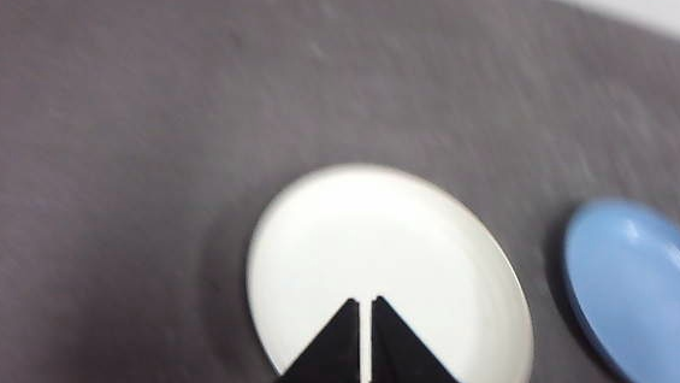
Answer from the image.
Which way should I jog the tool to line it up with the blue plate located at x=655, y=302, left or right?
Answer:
right
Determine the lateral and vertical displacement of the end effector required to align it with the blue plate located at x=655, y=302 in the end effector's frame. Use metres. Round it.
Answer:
right 0.25 m; down 0.20 m
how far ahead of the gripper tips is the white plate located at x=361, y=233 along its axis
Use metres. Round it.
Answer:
about 0.26 m
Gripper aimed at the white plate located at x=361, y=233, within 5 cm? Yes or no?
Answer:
no
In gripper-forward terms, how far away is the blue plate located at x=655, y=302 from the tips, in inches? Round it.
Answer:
about 12 in
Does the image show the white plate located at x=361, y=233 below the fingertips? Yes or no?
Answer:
no
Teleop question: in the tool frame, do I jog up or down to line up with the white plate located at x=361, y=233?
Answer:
down
